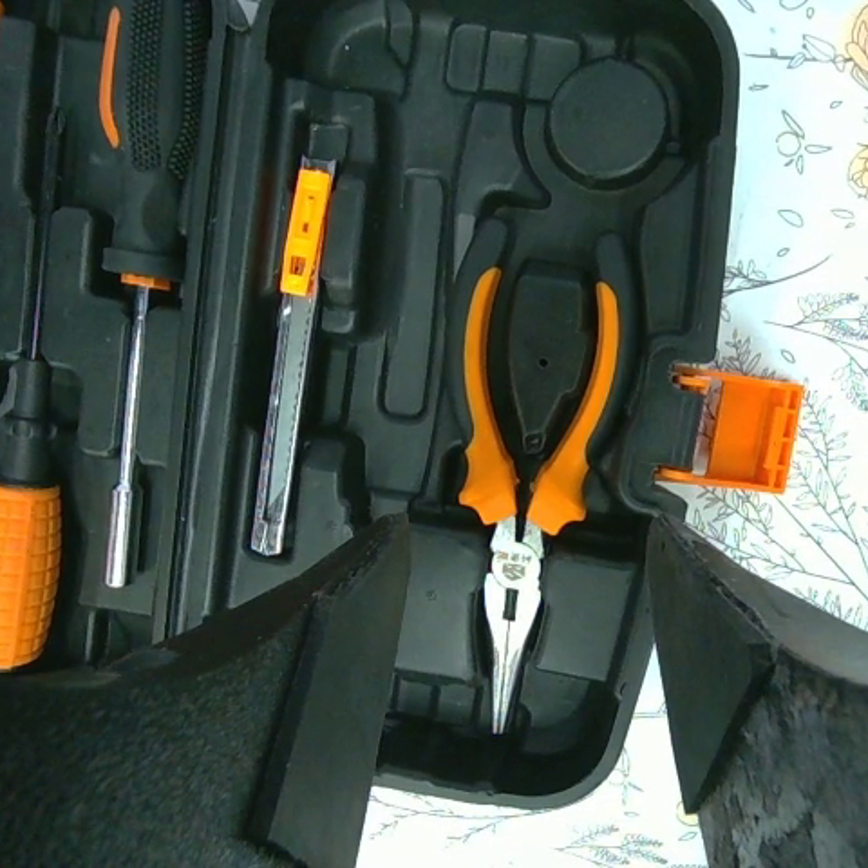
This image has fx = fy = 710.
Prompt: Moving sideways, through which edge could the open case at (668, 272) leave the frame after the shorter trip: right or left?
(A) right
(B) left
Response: A

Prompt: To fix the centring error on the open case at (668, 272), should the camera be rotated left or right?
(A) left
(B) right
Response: B

